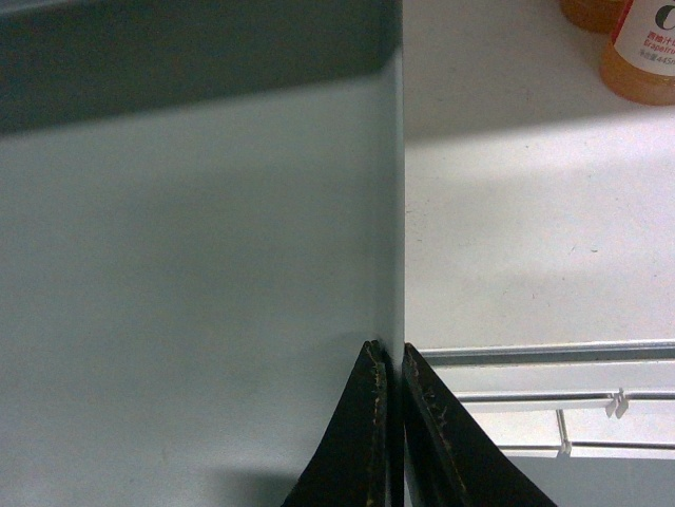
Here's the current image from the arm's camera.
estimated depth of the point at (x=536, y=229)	22.7 cm
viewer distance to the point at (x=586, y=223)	22.2 cm
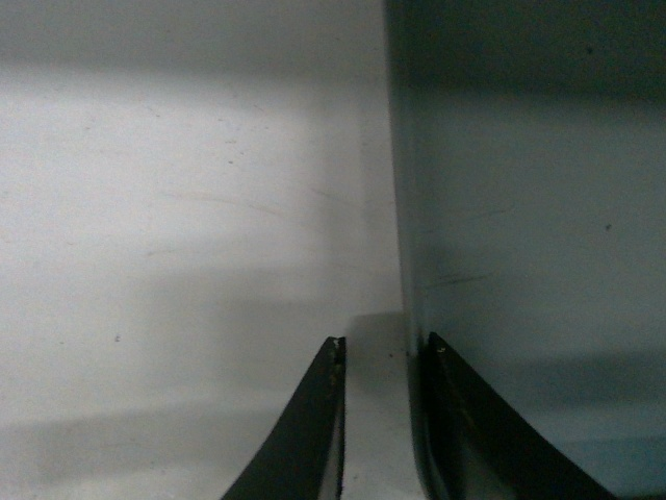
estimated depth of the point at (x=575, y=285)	11.0 cm
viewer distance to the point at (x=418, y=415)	9.8 cm
